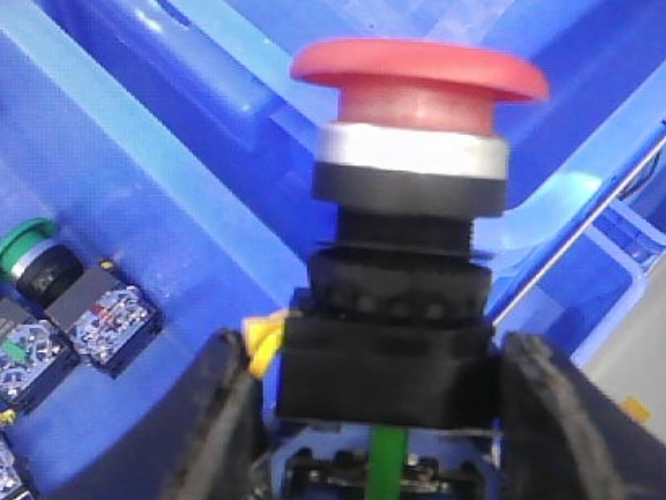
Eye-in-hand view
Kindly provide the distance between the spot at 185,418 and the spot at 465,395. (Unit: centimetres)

About 4.0 cm

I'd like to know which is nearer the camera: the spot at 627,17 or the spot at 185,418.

The spot at 185,418

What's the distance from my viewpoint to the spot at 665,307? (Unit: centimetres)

About 119.1 cm

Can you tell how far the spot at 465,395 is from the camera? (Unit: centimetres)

About 11.5 cm

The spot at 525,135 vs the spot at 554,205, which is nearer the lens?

The spot at 554,205

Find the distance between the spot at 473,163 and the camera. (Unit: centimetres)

About 11.5 cm

